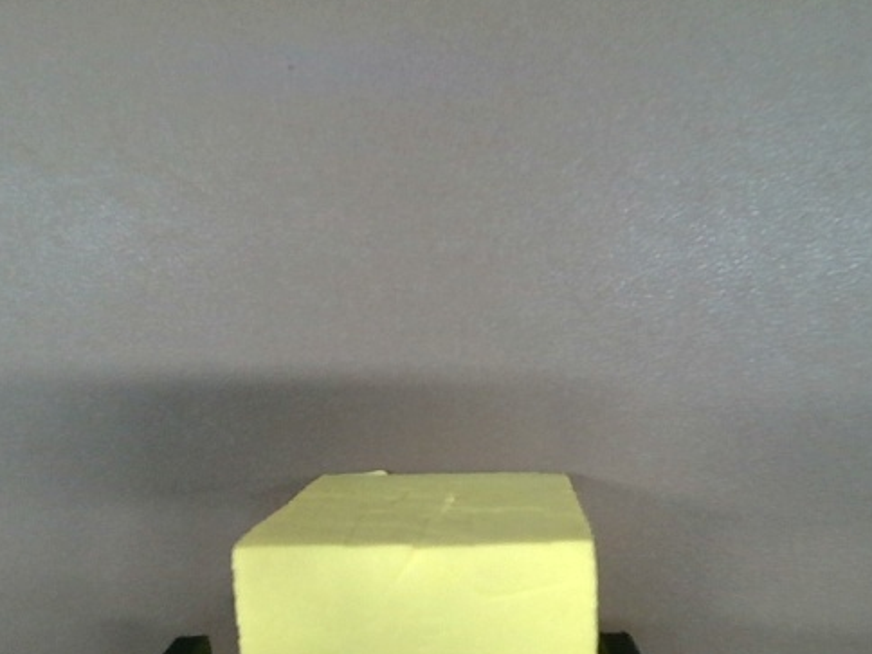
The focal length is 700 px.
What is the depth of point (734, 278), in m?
0.166
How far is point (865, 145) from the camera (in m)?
0.161
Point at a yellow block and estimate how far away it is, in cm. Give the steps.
Location: (417, 608)
Edge pixels: (242, 652), (595, 646)
Apparent span = √((595 - 242)² + (652 - 646)²) = 353 px
Actual span ≈ 6.1 cm
Depth = focal length × actual span / apparent span = 700 × 6.1 / 353 = 12.1 cm
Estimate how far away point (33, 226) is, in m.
0.181
